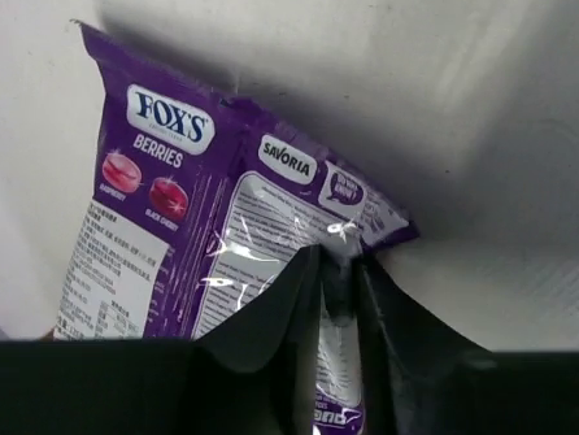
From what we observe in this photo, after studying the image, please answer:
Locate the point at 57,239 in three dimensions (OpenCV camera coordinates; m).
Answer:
(-0.158, 0.014, 0.367)

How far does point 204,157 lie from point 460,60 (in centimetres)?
8.5

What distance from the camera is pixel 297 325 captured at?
9.1 centimetres

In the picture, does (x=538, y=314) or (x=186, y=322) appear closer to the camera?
(x=538, y=314)

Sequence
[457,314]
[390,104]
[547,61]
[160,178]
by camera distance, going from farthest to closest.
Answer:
[160,178] > [457,314] > [390,104] > [547,61]

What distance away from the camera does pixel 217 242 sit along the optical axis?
0.160 metres

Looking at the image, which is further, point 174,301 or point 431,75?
point 174,301

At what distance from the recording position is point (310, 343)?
4.20 inches

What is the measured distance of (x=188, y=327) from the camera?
0.561 feet

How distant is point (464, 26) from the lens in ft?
0.305

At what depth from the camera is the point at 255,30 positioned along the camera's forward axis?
0.428 feet

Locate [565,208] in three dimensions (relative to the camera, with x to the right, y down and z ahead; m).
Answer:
(0.057, -0.002, 0.100)

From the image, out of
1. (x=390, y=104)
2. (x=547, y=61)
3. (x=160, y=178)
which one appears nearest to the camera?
(x=547, y=61)

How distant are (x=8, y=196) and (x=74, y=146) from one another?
170 millimetres

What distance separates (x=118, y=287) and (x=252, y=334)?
0.378 ft

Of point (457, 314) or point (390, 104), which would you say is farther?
point (457, 314)

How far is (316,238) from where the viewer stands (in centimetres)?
13.9

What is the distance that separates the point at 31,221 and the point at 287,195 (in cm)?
30.7

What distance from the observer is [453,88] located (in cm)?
10.2

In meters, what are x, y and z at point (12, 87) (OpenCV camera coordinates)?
(-0.138, -0.065, 0.264)

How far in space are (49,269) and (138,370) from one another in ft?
1.437

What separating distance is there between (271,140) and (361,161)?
2.5 centimetres

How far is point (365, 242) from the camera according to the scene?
0.432 ft
